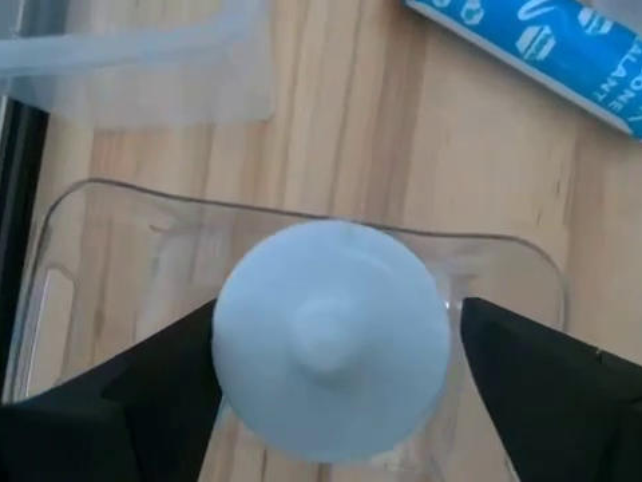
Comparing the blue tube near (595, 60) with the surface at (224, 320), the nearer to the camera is the surface at (224, 320).
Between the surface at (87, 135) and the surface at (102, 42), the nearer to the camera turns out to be the surface at (102, 42).
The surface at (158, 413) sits 6.5 centimetres from the camera.
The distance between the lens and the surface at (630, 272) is 29.2 centimetres.
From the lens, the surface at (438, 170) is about 30.5 centimetres away.
